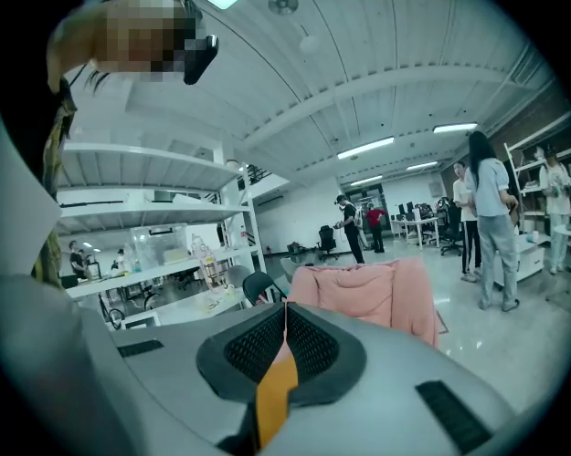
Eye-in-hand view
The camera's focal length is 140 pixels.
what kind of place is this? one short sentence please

it looks like a big open indoor workspace with desks and shelving.

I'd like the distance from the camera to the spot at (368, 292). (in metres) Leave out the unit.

0.52

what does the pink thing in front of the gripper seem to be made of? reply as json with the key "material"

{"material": "fabric"}

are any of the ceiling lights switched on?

yes, they are

